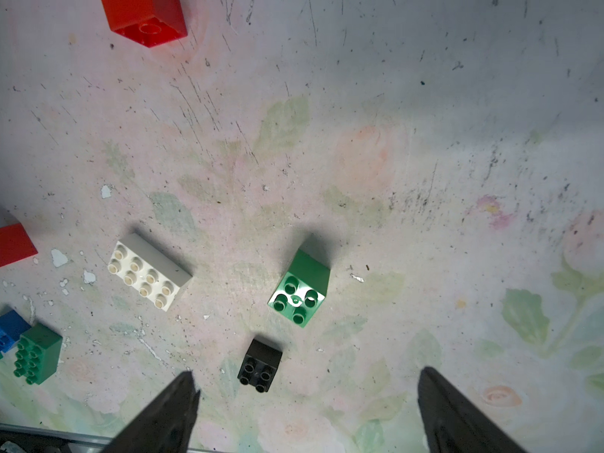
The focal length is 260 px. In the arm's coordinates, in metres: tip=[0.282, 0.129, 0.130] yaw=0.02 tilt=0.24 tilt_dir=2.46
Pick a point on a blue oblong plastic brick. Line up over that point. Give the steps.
Blue oblong plastic brick: at (4, 331)
Where the gripper would land: (330, 254)
Error right in the image ≈ -0.358 m
Error up in the image ≈ -0.106 m
Image right, in the arm's axes = (cos(yaw), sin(yaw)) = (cos(0.02), sin(0.02)) = (1.000, 0.020)
Image up, in the arm's axes = (-sin(yaw), cos(yaw)) = (-0.020, 1.000)
Move = error right × image right + error up × image up = -0.358 × (1.000, 0.020) + (-0.106) × (-0.020, 1.000) = (-0.356, -0.113) m
New position = tip + move = (0.282, 0.129) + (-0.356, -0.113) = (-0.074, 0.016) m
Length of the move = √((-0.356)² + (-0.113)²) = 0.374 m
Lined up to begin with (within 0.02 m)? 0.374 ≥ 0.02, so no
